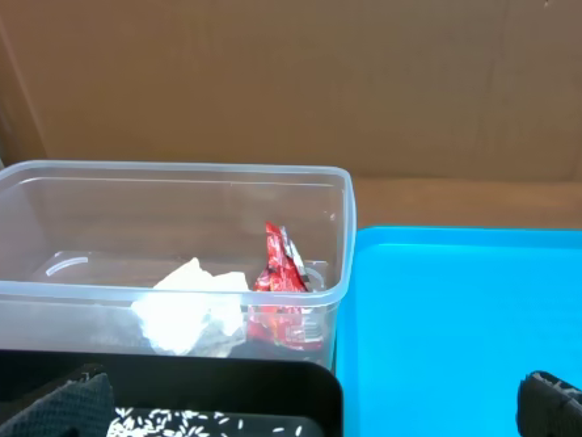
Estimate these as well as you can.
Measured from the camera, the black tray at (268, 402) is 27.4 cm away.
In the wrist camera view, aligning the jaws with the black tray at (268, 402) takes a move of 3.1 cm to the left and 14.3 cm down.
